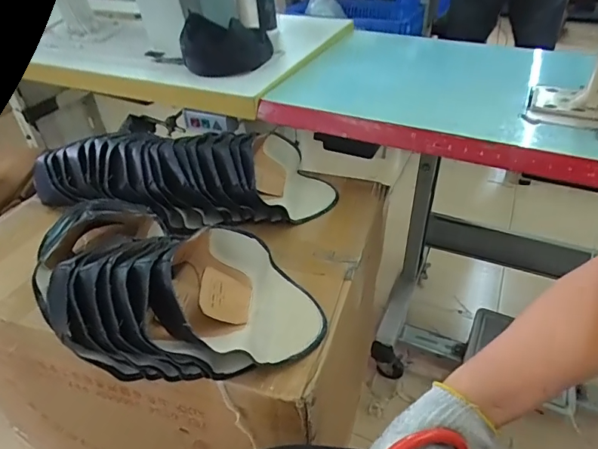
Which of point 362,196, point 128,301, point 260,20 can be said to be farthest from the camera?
point 260,20

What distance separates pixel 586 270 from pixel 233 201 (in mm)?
502

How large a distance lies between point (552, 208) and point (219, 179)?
2.715ft

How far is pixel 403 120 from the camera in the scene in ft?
5.86

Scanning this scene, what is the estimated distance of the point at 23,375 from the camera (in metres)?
0.68

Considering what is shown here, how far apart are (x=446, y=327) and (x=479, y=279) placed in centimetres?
24.4

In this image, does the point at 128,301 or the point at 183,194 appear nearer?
the point at 128,301

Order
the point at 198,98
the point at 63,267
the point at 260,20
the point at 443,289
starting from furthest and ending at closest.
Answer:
the point at 443,289, the point at 260,20, the point at 198,98, the point at 63,267

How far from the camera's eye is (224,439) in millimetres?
602

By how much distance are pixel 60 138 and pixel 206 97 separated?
89.2 cm

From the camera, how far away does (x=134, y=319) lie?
0.49 meters

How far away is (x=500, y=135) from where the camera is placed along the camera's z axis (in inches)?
28.43

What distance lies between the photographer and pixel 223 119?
914 millimetres

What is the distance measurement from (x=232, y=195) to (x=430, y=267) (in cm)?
92.0

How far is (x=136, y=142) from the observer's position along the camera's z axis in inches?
30.32

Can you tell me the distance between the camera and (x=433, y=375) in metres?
1.23

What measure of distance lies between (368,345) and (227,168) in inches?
28.94

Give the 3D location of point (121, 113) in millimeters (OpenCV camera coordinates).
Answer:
(-651, -405, 1626)

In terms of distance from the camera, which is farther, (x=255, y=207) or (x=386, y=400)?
(x=386, y=400)

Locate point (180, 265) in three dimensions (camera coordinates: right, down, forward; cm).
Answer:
(-15.8, 5.5, 58.9)

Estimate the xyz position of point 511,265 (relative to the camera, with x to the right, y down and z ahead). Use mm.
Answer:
(610, 118, 1275)

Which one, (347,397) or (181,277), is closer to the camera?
(181,277)

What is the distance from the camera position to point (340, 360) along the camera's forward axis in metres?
1.21
